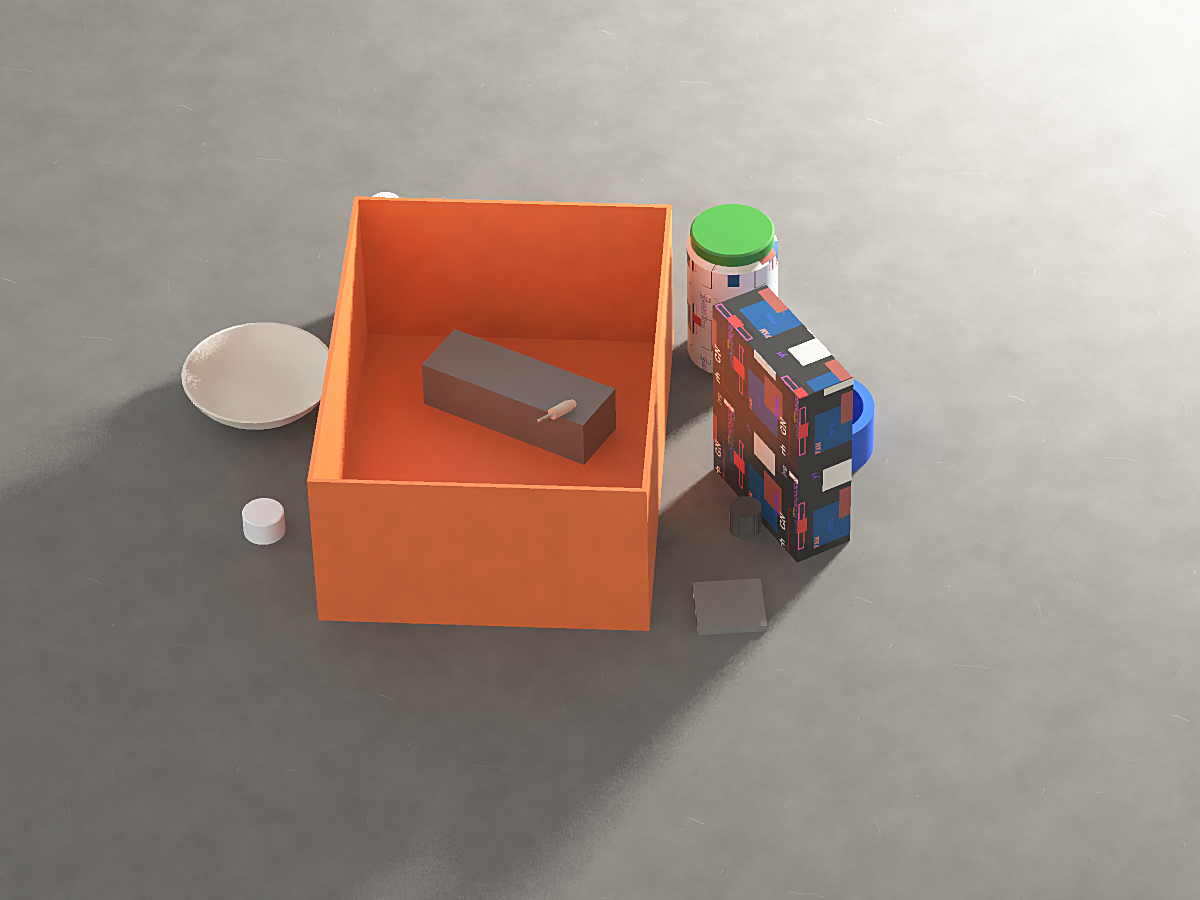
<question>The cap near (745, 517) is how far from the tile near (729, 606)?</question>
<answer>10cm</answer>
<question>The plug near (558, 410) is how far from the bowl near (256, 375)?</question>
<answer>32cm</answer>
<question>The spot at (1085, 590) is how far from the spot at (1069, 855)?</question>
<answer>33cm</answer>
<question>The spot at (971, 183) is how far from the spot at (777, 530)?</question>
<answer>56cm</answer>
